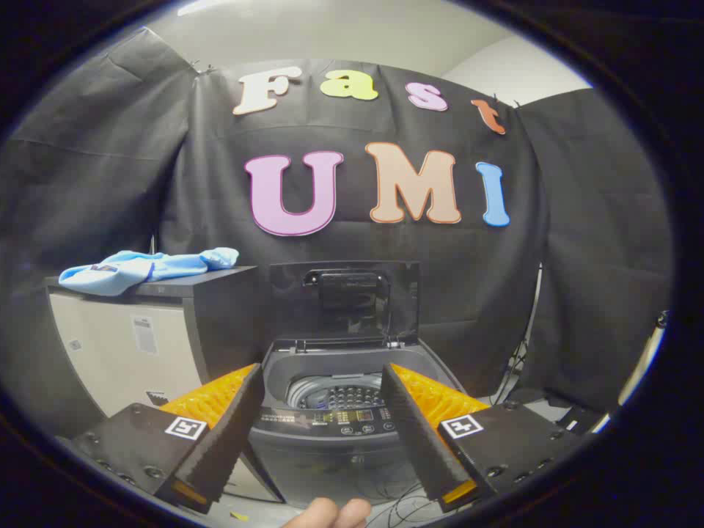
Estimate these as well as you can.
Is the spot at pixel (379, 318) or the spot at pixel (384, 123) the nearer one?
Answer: spot at pixel (379, 318)
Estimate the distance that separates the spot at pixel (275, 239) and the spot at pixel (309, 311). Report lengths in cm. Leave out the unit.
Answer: 32.0
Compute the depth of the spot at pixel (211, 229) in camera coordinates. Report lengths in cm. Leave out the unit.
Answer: 67.7
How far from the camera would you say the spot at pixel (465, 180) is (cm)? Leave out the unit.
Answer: 77.2
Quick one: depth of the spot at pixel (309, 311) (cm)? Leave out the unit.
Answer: 51.9
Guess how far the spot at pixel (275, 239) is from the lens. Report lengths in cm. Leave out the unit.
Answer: 71.5
